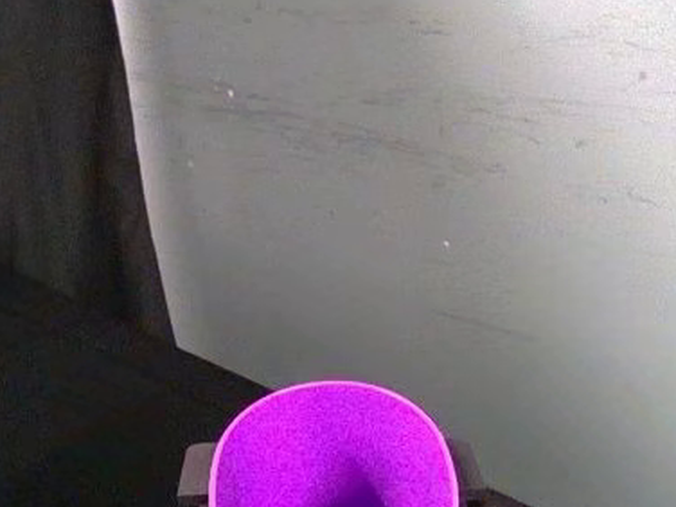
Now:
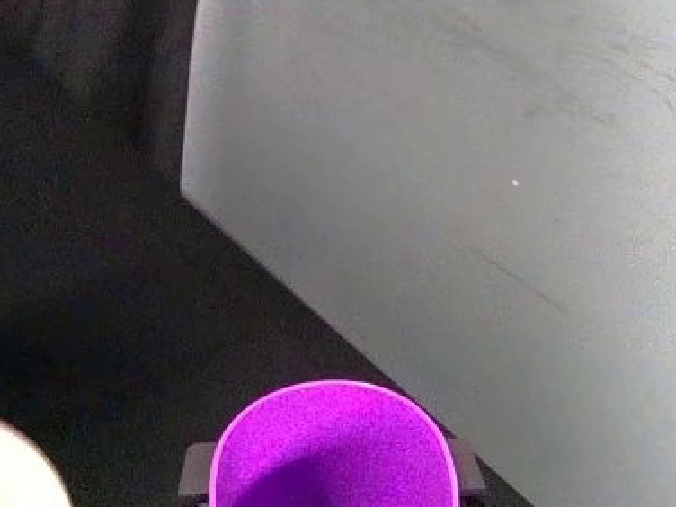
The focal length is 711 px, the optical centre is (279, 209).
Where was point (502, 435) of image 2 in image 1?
[527, 473]
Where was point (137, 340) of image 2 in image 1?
[152, 470]
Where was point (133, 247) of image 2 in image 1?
[133, 397]
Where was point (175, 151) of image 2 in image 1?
[162, 314]
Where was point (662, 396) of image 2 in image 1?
[637, 384]
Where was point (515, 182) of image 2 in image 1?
[446, 243]
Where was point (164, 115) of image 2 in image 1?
[143, 286]
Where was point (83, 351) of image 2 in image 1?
[109, 492]
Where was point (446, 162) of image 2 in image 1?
[387, 246]
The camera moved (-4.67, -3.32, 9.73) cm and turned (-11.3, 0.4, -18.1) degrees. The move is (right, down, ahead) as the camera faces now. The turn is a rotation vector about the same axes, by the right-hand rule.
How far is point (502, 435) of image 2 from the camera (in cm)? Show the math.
Same point in image 1: (527, 473)
Lens distortion: small
Corrected for the turn = (527, 473) rotated by (11.3, -0.4, 18.1) degrees = (440, 382)
Disparity in x = 440 − 502 = -62 px
Pixels from centre = 440 − 279 = 161 px
Depth = (focal length × move right − pixels from centre × move ahead) ÷ disparity = (711 × (-4.67) − 161 × 9.73) ÷ (-62) = (-3320.37 − 1566.53) ÷ (-62) = -4886.9 ÷ (-62) = 78.8 cm
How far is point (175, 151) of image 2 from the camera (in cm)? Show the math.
Same point in image 1: (162, 314)
Lens distortion: small
Corrected for the turn = (162, 314) rotated by (11.3, -0.4, 18.1) degrees = (153, 133)
Disparity in x = 153 − 175 = -22 px
Pixels from centre = 153 − 279 = -126 px
Depth = (focal length × move right − pixels from centre × move ahead) ÷ disparity = (711 × (-4.67) − (-126) × 9.73) ÷ (-22) = (-3320.37 − (-1225.98)) ÷ (-22) = -2094.39 ÷ (-22) = 95.2 cm
